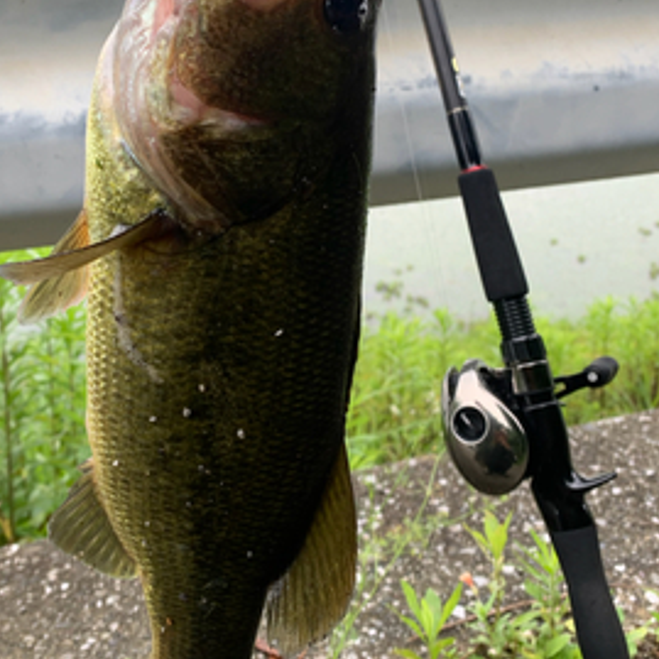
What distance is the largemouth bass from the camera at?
roughly 40.8 cm
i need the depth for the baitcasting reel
roughly 46.9 cm
